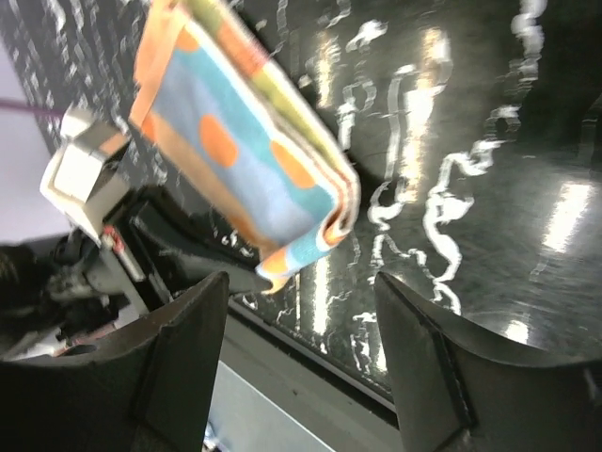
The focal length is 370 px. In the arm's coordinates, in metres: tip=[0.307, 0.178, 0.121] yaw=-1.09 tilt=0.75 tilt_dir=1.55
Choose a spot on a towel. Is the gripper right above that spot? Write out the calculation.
Towel: at (216, 104)
Where the gripper would land: (418, 188)
Offset right in the image: about -0.158 m
Offset up in the image: about 0.033 m
Image right, in the arm's axes = (cos(yaw), sin(yaw)) = (cos(-1.09), sin(-1.09)) = (0.462, -0.887)
Image up, in the arm's axes = (-sin(yaw), cos(yaw)) = (0.887, 0.462)
Move = offset right * image right + offset up * image up = -0.158 * (0.462, -0.887) + 0.033 * (0.887, 0.462) = (-0.044, 0.155) m
New position = tip + move = (0.307, 0.178) + (-0.044, 0.155) = (0.263, 0.333) m
Distance to move = sqrt((-0.044)^2 + 0.155^2) = 0.161 m
Lined up (within 0.02 m)? 0.161 >= 0.02, so no
